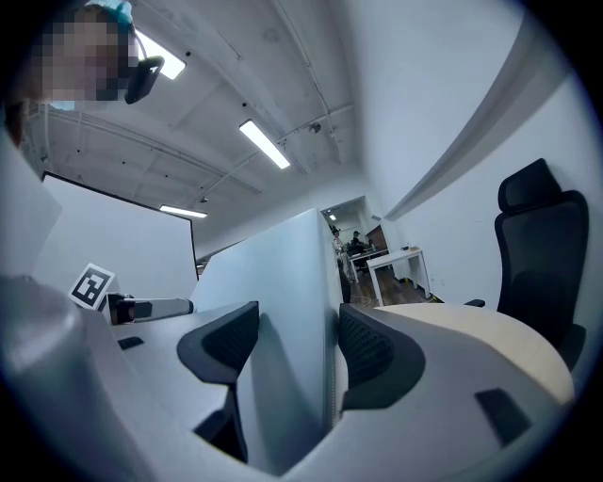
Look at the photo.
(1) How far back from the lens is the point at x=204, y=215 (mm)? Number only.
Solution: 3548
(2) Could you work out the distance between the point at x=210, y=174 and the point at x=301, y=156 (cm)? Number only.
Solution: 228.1
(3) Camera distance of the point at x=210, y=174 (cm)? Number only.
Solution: 311.7
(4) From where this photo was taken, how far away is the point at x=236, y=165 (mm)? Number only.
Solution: 2921
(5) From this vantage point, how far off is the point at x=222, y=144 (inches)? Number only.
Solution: 88.8
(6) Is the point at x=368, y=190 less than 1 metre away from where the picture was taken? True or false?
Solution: false
